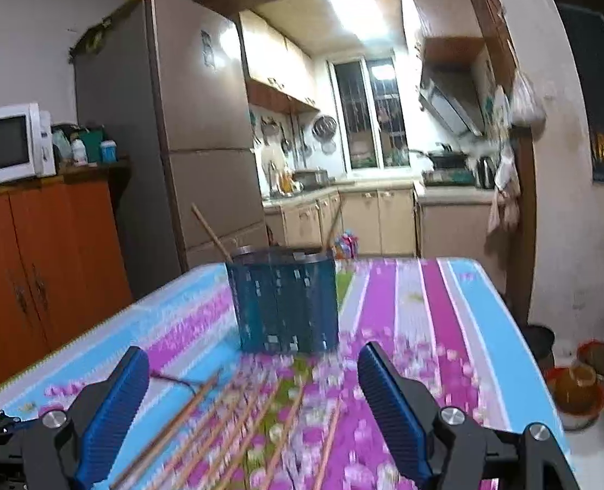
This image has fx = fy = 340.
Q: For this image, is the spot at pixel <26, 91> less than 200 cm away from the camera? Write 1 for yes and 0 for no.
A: 1
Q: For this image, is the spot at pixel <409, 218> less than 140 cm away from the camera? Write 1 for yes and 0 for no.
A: 0
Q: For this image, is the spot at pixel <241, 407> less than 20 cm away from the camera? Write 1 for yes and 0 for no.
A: 0
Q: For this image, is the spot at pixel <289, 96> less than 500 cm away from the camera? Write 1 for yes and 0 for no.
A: 1
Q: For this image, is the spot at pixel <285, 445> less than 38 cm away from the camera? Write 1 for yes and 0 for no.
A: 1
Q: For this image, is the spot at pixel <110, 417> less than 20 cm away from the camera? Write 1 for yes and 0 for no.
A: 1
